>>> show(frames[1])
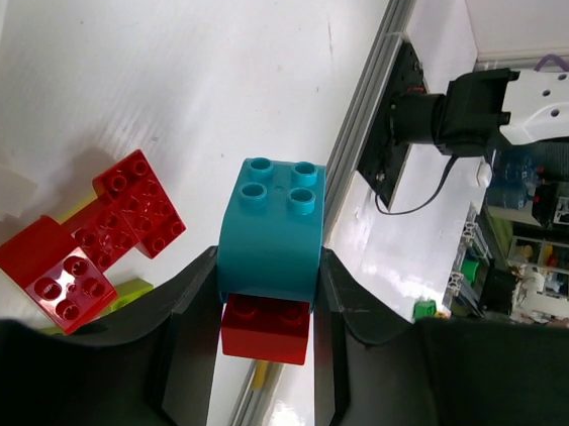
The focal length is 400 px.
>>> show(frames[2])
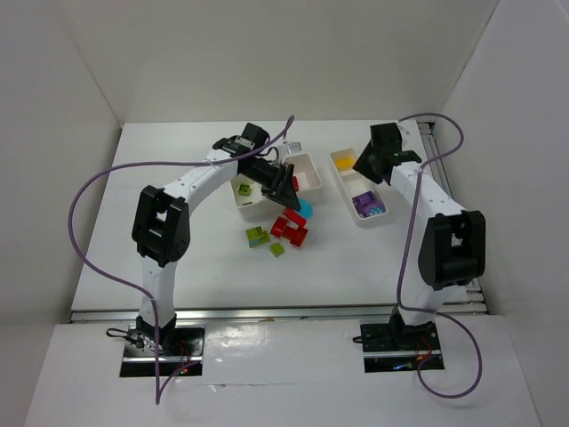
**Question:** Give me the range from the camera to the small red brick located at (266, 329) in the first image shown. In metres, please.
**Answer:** 0.138 meters

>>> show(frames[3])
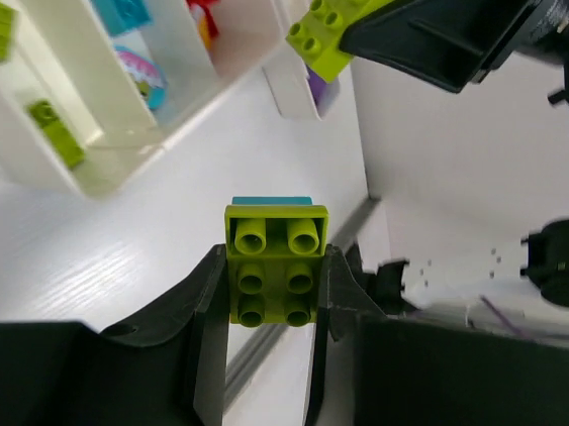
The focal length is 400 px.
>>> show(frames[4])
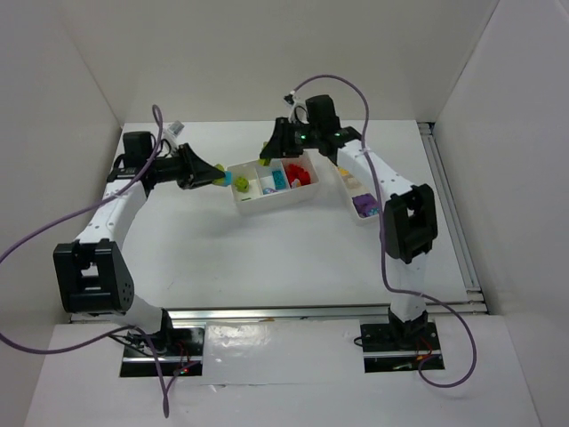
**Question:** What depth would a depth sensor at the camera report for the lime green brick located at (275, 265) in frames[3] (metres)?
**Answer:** 0.121 meters

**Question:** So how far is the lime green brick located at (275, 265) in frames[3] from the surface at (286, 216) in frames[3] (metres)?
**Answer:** 0.015 meters

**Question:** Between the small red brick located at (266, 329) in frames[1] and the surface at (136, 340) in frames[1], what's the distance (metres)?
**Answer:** 0.080 meters

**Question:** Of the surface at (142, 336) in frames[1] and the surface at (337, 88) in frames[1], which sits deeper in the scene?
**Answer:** the surface at (337, 88) in frames[1]

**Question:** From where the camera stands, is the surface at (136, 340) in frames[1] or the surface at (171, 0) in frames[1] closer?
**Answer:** the surface at (136, 340) in frames[1]

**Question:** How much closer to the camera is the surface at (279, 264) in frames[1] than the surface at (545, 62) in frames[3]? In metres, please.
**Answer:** 0.161 meters

